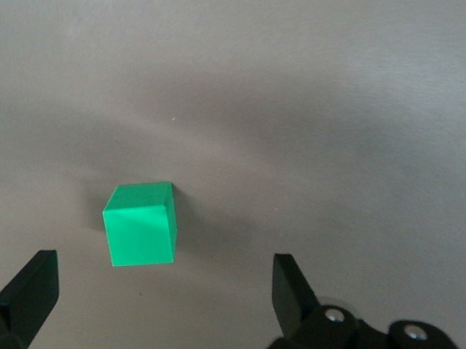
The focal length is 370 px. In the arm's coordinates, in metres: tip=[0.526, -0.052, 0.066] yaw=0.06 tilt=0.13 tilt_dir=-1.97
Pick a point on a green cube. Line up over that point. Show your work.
Green cube: pixel (139, 214)
Going straight down, the gripper lands at: (170, 252)
Error right in the image ≈ -0.016 m
Error up in the image ≈ 0.020 m
Image right, in the arm's axes = (cos(yaw), sin(yaw)) = (cos(0.06), sin(0.06)) = (0.998, 0.060)
Image up, in the arm's axes = (-sin(yaw), cos(yaw)) = (-0.060, 0.998)
Move = error right × image right + error up × image up = -0.016 × (0.998, 0.060) + 0.020 × (-0.060, 0.998) = (-0.017, 0.019) m
New position = tip + move = (0.526, -0.052) + (-0.017, 0.019) = (0.509, -0.033) m
Distance to move = √((-0.017)² + 0.019²) = 0.025 m
Already lined up (within 0.02 m)? 0.025 ≥ 0.02, so no
